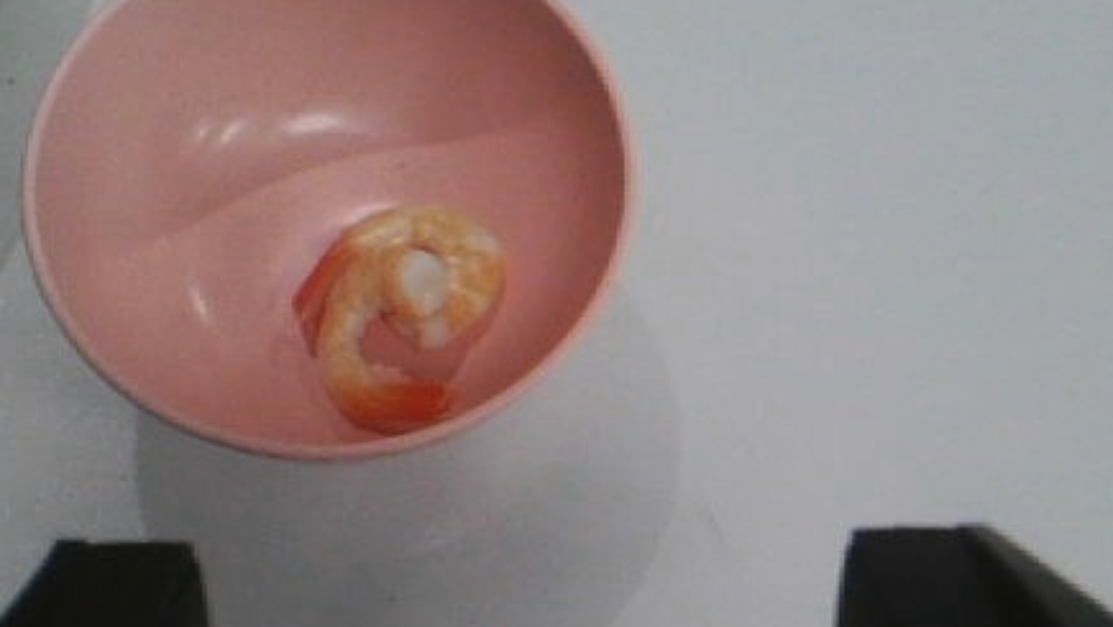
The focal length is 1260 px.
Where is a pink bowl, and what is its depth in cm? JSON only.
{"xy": [305, 75], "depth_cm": 33.0}
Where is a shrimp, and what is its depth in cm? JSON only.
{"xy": [413, 267], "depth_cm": 30.4}
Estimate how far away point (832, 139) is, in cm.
36.0
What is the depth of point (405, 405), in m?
0.294
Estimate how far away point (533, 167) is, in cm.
32.3
